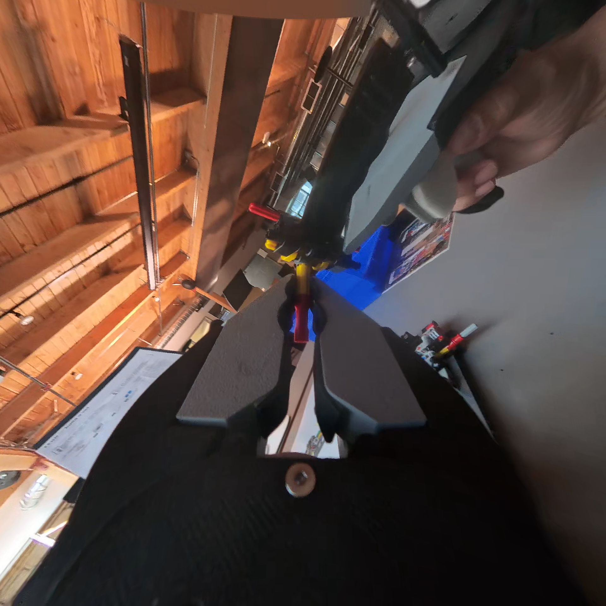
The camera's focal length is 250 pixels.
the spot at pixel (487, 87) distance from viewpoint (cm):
12.5
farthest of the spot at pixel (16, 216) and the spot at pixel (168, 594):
spot at pixel (16, 216)
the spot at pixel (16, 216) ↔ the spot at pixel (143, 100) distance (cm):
174.2
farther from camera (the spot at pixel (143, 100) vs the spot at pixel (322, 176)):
spot at pixel (143, 100)
